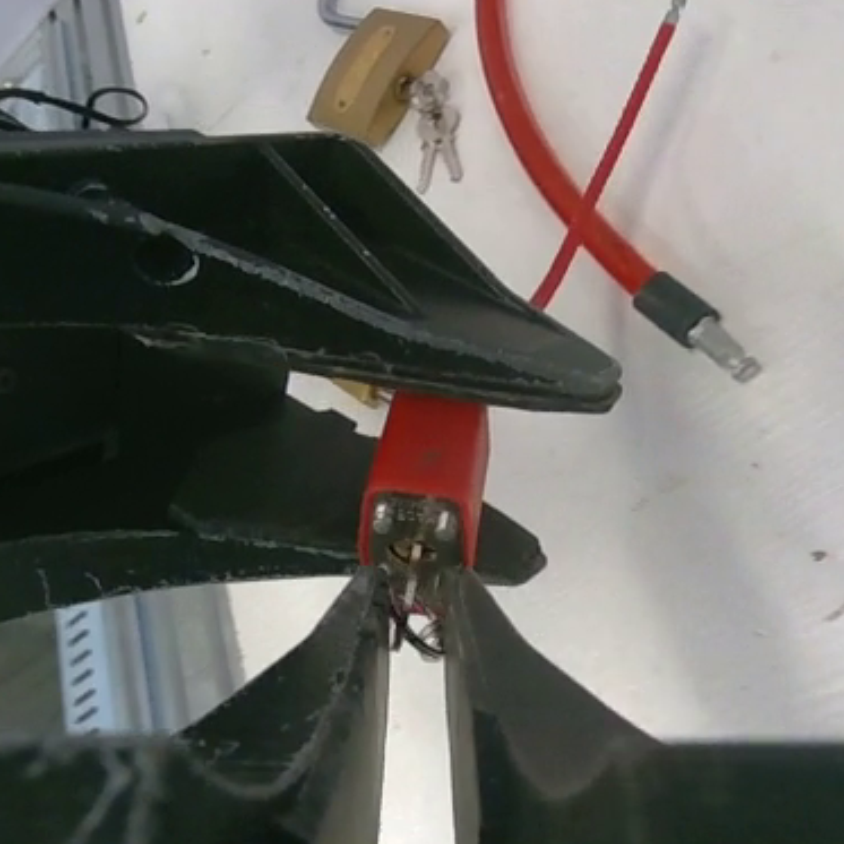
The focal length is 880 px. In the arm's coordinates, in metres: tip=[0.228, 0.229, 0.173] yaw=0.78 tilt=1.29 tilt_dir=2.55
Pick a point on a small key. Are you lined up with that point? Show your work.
Small key: pixel (412, 587)
Spot straight below the gripper: (707, 684)
Gap right in the picture: about -0.002 m
Gap up in the picture: about 0.001 m
Picture right, in the arm's axes = (cos(yaw), sin(yaw)) = (cos(0.78), sin(0.78)) = (0.711, 0.703)
Picture up, in the arm's axes = (-sin(yaw), cos(yaw)) = (-0.703, 0.711)
Move = gap right * picture right + gap up * picture up = -0.002 * (0.711, 0.703) + 0.001 * (-0.703, 0.711) = (-0.002, -0.001) m
Goal = tip + move = (0.228, 0.229) + (-0.002, -0.001) = (0.226, 0.228) m
Distance to move = sqrt((-0.002)^2 + (-0.001)^2) = 0.002 m
Lined up (within 0.02 m)? 0.002 < 0.02, so yes
